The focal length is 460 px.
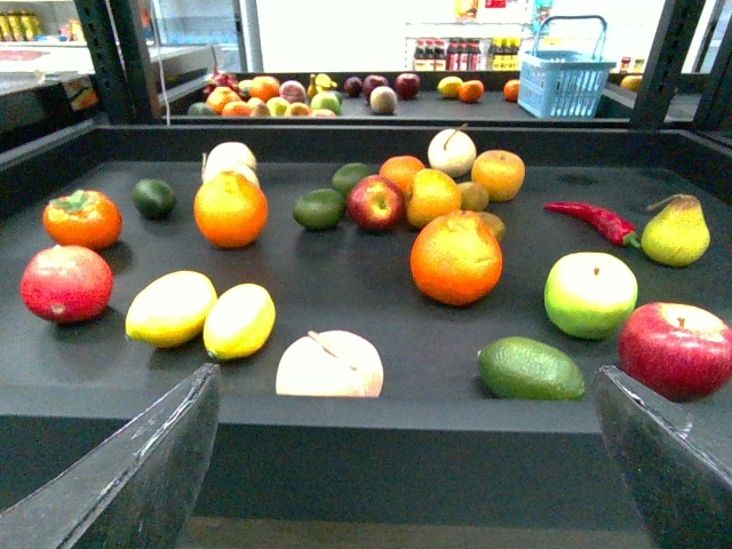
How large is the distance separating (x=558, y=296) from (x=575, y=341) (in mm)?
48

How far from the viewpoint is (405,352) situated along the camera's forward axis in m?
0.430

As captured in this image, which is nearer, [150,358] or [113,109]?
[150,358]

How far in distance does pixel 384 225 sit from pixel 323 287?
0.526 feet

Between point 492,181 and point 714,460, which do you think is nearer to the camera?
point 714,460

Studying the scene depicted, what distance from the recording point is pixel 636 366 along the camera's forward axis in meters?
0.356

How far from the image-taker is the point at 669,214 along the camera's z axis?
559 millimetres

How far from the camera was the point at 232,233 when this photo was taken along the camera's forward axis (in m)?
0.604

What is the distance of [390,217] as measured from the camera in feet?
2.125

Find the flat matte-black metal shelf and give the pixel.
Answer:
[344, 427]

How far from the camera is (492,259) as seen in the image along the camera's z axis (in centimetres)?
47.2

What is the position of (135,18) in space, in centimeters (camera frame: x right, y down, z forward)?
(-46.2, -52.4, 90.4)

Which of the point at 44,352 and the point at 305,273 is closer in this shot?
the point at 44,352

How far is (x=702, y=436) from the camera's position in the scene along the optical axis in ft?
0.242

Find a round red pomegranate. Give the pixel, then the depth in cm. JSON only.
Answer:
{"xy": [68, 283], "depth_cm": 43.2}

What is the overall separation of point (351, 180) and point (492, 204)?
23.9 cm

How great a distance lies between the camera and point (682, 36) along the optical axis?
0.873 metres

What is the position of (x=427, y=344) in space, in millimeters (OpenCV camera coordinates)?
(59, 62, 441)

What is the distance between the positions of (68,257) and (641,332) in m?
0.524
